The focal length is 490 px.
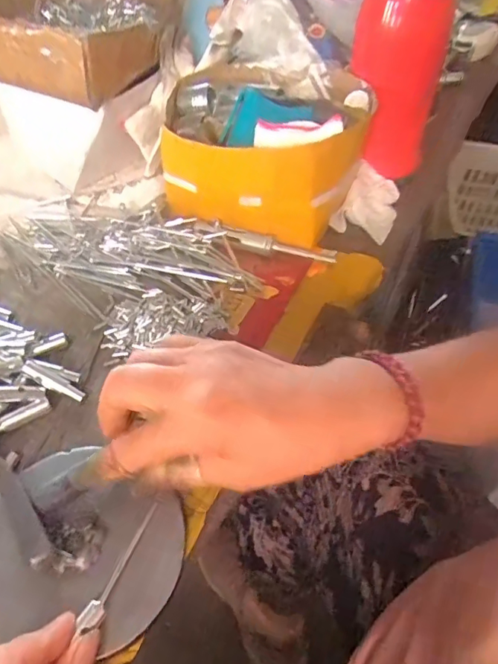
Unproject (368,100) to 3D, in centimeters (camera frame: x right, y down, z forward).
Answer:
(9.9, -19.5, 45.9)

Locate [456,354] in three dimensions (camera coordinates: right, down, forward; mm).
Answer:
(129, 16, 323)

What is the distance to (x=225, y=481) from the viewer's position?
268 mm

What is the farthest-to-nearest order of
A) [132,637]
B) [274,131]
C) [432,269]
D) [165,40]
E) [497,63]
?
[432,269], [497,63], [165,40], [274,131], [132,637]

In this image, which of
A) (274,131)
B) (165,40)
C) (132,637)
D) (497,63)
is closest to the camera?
(132,637)

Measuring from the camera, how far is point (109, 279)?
0.45m

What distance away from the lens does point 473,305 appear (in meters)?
0.97

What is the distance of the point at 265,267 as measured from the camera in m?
0.46

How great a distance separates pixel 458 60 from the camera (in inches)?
27.86

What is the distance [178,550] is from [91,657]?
7.1 centimetres

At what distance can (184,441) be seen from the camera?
0.26 m

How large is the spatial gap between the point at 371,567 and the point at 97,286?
1.178 feet

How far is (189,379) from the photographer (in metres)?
0.26

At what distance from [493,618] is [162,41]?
53.8 cm

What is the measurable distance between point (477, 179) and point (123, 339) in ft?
3.67

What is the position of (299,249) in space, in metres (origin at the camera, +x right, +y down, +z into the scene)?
(0.043, -0.072, 0.456)

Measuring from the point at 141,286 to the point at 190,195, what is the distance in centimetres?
9.7

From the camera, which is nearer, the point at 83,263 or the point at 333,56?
the point at 83,263

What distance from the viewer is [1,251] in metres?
0.47

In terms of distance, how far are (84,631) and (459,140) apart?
2.729 ft

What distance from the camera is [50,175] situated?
56.2cm

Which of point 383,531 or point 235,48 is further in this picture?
point 235,48

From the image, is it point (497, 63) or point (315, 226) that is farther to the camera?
point (497, 63)
